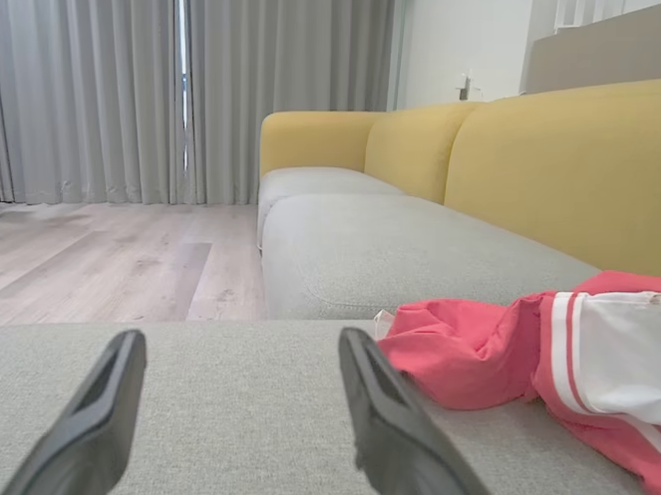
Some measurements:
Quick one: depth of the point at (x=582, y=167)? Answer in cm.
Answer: around 109.5 cm
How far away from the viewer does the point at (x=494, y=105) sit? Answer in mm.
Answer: around 1609 mm
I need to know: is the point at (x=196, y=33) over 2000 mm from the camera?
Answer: yes
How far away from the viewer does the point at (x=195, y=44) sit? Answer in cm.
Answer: around 351.7 cm
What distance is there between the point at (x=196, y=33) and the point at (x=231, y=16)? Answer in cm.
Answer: around 26.9 cm
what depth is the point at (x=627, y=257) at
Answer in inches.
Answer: around 37.0 in
